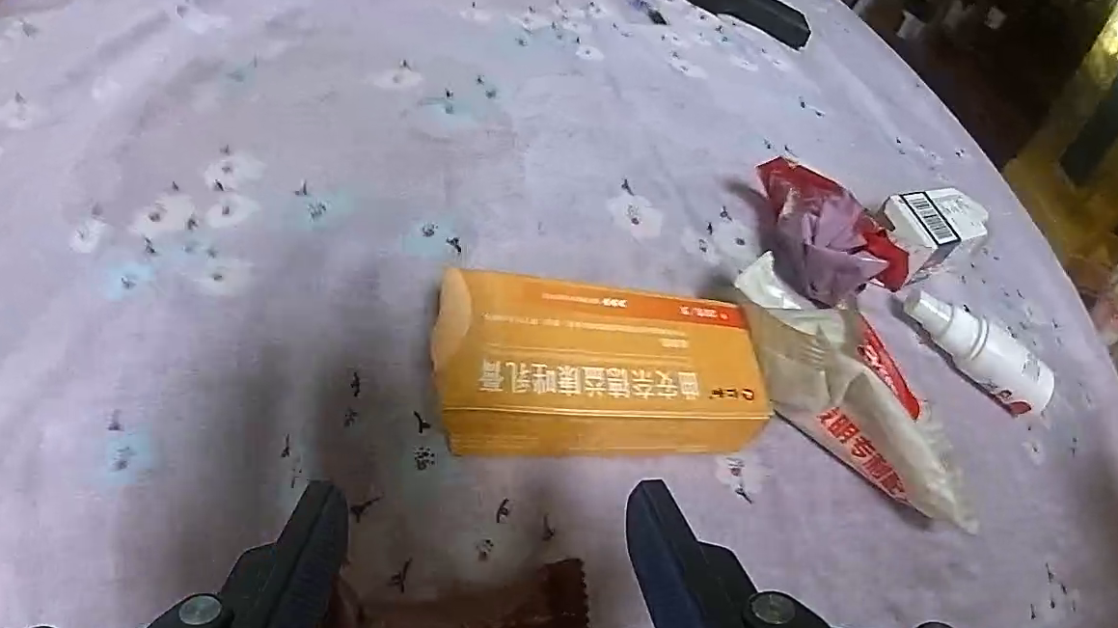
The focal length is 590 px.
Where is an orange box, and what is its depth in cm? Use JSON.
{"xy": [594, 368], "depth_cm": 17.0}
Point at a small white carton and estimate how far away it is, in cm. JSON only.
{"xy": [937, 224], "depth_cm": 22.9}
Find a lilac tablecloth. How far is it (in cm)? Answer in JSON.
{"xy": [107, 180], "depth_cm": 21.9}
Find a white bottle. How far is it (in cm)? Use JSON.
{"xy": [980, 349], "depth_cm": 20.6}
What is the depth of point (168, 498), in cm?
15.4
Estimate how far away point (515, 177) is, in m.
0.247
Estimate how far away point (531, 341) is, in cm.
17.2
